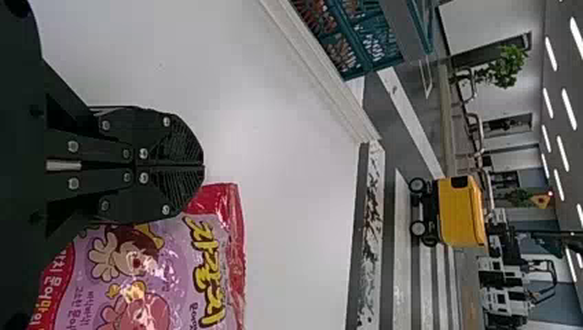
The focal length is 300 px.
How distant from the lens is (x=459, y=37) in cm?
873.7

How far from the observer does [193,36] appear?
280 millimetres

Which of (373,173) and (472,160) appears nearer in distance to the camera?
(373,173)

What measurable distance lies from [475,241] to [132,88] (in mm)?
3674

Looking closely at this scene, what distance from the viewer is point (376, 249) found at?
2.51 meters

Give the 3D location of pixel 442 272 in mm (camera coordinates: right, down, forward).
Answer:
(2188, 1641, 4453)

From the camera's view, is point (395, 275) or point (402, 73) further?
point (402, 73)

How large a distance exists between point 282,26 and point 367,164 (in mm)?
2353

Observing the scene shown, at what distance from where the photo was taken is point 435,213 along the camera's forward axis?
3.39 m

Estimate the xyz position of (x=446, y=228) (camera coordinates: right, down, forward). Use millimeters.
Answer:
(1660, 723, 3291)

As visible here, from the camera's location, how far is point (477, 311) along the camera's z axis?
634.2 cm

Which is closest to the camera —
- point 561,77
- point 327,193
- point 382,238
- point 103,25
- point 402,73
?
point 103,25

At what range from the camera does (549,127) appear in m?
9.27

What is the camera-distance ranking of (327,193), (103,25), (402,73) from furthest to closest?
1. (402,73)
2. (327,193)
3. (103,25)

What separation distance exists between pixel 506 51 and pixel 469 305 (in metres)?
5.78

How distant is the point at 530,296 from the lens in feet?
25.96

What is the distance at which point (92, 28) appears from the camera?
0.682 feet

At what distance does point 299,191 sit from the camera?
384 mm

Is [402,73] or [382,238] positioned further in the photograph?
[402,73]

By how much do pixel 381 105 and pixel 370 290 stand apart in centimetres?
188.9

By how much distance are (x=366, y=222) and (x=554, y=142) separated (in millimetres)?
10080

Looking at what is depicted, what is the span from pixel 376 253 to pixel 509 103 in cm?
1004.1

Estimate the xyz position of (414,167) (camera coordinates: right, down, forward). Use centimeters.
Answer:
(158.2, 4.5, 398.7)
